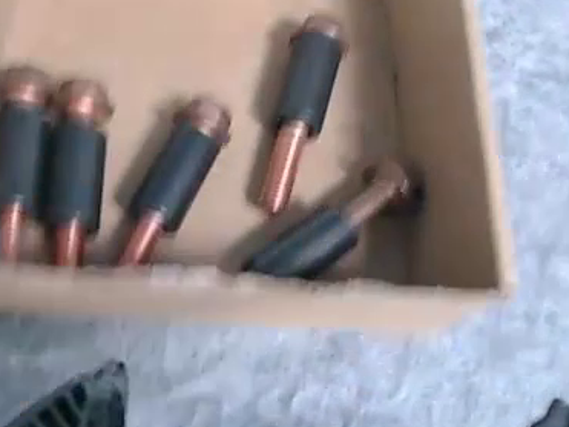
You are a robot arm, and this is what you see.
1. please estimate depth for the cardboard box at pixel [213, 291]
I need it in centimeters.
roughly 17.8 cm
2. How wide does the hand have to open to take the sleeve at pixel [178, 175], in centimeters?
roughly 1.7 cm
